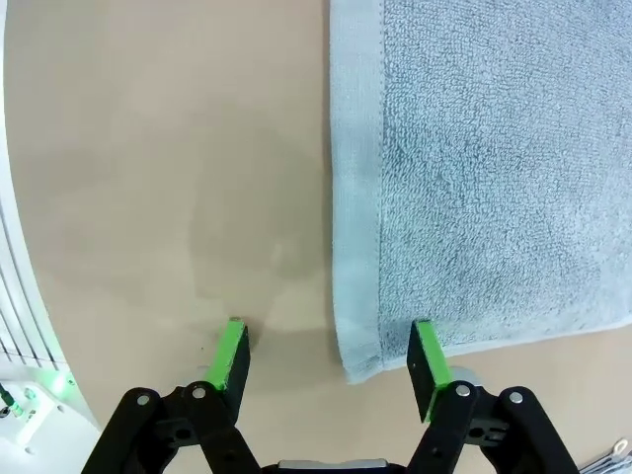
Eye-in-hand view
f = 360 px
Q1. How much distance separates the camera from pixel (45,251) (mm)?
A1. 129 mm

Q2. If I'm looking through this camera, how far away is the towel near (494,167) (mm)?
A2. 128 mm

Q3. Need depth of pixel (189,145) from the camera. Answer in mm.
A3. 118 mm

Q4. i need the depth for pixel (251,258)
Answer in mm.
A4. 137 mm

